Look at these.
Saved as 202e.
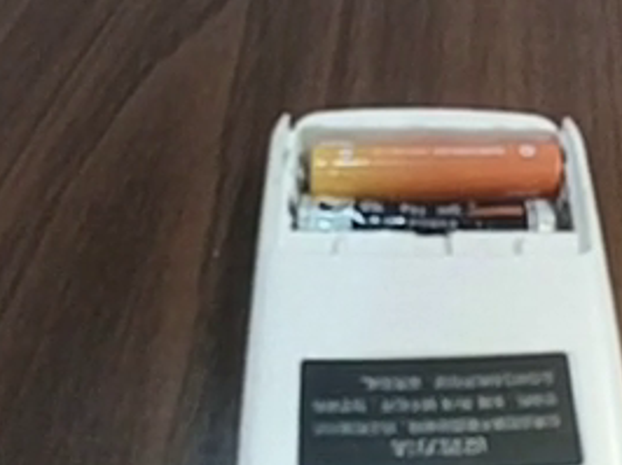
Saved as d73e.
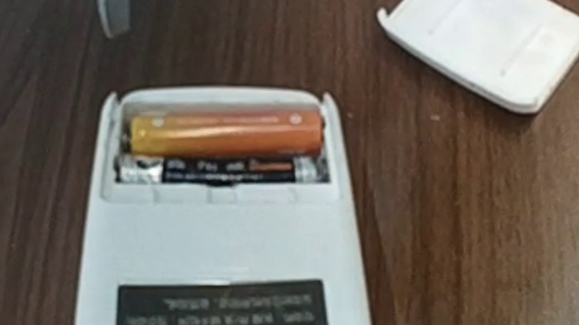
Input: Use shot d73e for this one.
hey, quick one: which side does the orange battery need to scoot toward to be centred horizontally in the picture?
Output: right
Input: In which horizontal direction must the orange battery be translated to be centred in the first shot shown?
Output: left
